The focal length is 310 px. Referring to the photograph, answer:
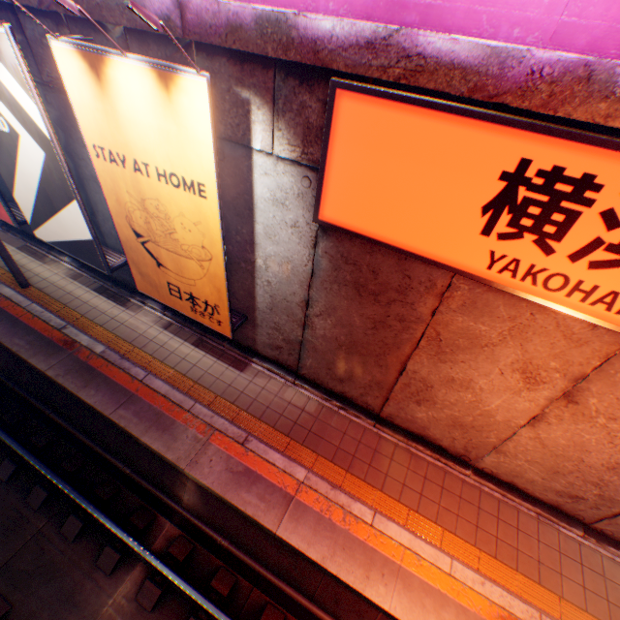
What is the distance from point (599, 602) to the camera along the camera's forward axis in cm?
500

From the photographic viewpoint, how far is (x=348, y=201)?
13.1 feet

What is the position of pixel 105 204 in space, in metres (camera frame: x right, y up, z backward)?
(-4.57, 2.35, -6.92)

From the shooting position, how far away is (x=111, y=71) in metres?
3.91

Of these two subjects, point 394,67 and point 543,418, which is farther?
point 543,418

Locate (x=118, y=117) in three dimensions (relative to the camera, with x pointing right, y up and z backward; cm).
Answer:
(-266, 267, -431)

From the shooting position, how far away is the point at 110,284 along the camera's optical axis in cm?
884

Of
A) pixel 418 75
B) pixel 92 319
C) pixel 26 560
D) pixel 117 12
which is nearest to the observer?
pixel 418 75

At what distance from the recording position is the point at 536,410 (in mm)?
4676

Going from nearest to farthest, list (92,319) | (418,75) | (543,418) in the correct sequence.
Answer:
(418,75) < (543,418) < (92,319)

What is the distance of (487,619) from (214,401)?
586cm

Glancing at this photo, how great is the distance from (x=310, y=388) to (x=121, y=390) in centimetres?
410

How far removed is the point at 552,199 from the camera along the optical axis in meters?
2.99

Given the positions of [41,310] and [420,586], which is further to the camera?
[41,310]

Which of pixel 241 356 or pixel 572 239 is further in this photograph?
pixel 241 356

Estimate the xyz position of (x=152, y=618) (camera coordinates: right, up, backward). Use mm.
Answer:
(-2628, -5152, -5176)

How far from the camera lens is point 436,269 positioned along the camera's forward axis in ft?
13.6

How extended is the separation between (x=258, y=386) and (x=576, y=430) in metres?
5.73

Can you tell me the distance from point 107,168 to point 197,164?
207cm

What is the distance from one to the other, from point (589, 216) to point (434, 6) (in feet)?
8.13

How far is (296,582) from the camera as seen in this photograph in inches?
219

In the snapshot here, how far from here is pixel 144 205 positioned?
5.18 m

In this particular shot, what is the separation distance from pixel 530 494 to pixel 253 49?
8.29m
